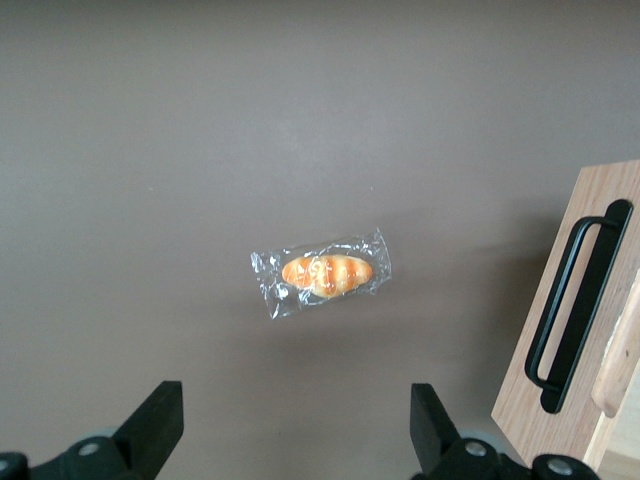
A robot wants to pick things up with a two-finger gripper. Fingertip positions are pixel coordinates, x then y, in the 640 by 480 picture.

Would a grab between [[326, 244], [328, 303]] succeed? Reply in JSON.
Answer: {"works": true}

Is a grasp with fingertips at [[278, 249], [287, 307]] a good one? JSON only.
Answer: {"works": false, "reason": "slips"}

